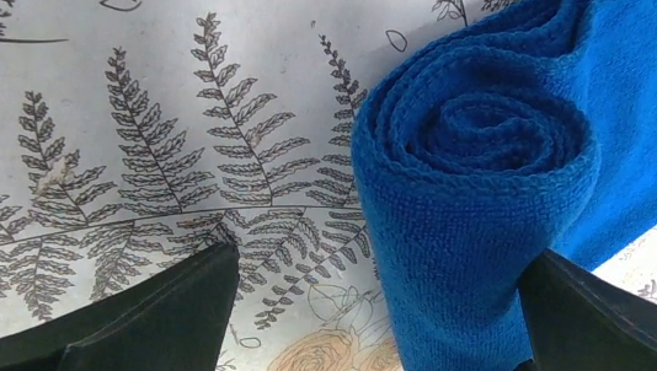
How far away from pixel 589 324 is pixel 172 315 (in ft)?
0.265

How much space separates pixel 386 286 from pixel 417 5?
0.078 metres

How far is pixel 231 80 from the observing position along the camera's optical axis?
0.125 metres

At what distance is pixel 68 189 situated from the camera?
0.122 metres

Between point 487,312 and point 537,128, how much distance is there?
54 mm

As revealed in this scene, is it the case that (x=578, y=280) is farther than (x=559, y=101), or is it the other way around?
(x=559, y=101)

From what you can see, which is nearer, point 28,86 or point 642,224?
point 28,86

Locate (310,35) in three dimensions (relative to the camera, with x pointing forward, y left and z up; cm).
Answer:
(12.8, 0.4, 3.6)

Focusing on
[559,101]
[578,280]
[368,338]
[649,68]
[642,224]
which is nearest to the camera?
[578,280]

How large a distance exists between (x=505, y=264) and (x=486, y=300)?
1.5cm

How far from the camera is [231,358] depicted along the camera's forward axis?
0.181 metres

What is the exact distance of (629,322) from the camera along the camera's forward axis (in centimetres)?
8.3

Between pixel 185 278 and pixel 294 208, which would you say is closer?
pixel 185 278

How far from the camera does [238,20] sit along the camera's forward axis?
0.387 ft

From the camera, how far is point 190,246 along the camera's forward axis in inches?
5.77

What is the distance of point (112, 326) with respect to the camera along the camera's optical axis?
0.297 ft

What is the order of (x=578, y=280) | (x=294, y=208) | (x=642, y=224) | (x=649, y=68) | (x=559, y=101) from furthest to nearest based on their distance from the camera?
(x=642, y=224) > (x=649, y=68) > (x=294, y=208) > (x=559, y=101) > (x=578, y=280)

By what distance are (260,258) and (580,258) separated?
155 millimetres

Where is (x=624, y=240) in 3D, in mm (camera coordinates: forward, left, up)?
(239, -141, -26)

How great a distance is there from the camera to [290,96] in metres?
0.135

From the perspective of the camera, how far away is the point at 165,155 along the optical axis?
12.9 centimetres

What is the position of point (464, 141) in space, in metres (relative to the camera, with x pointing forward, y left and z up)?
(0.129, -0.034, 0.011)
